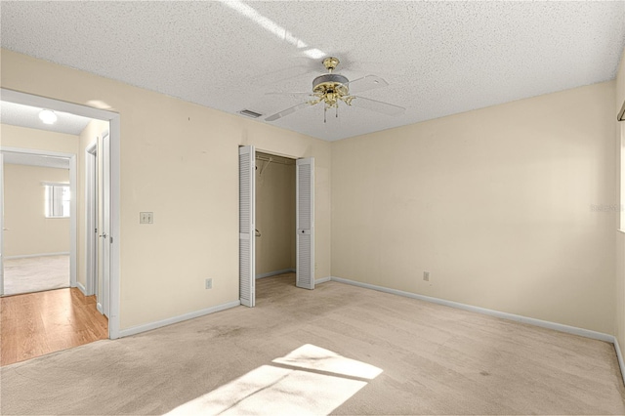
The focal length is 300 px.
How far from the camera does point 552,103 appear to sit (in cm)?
320

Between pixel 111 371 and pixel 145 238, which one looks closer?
pixel 111 371

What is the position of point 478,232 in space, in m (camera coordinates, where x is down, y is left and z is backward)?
(0.31, -2.05, -3.73)

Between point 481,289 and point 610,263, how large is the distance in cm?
121

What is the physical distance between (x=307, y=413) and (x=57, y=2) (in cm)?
293

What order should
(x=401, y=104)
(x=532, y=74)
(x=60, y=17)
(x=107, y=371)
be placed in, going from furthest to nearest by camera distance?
(x=401, y=104) > (x=532, y=74) > (x=107, y=371) > (x=60, y=17)

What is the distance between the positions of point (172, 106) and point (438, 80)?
2826 mm

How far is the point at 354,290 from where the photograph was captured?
15.5 feet

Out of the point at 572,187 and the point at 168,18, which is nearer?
the point at 168,18

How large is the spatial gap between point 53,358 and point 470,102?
4798mm

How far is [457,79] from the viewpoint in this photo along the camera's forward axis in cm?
287

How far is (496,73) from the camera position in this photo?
2.75 metres

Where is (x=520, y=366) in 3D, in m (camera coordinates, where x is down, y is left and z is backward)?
(1.28, -1.67, -2.42)

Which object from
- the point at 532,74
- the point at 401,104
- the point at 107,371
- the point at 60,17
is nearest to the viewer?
the point at 60,17

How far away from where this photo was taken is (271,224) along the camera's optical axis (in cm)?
598

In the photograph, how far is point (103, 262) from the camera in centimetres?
361

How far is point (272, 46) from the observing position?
230cm

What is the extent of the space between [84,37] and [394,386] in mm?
3372

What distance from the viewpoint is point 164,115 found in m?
3.30

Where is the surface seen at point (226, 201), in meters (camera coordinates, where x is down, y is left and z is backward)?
(-0.08, 1.11, -3.87)

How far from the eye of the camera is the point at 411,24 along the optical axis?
2023 millimetres

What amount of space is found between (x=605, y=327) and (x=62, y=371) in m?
4.80

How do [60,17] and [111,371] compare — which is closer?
[60,17]
